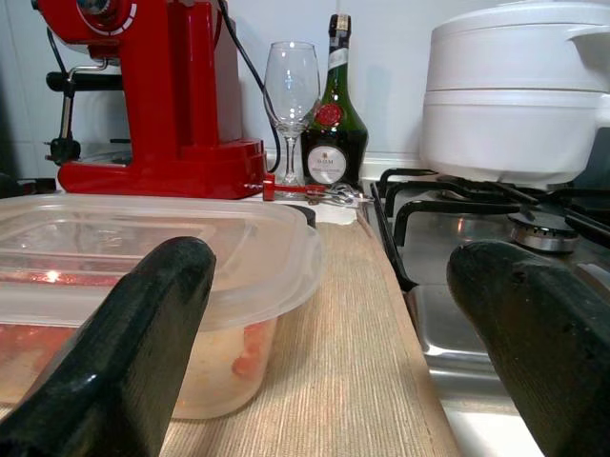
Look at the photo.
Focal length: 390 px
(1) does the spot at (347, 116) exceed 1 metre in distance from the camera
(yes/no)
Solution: no
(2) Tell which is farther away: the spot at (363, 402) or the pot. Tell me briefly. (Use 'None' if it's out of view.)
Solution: The pot.
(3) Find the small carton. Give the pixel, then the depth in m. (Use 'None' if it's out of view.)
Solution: None
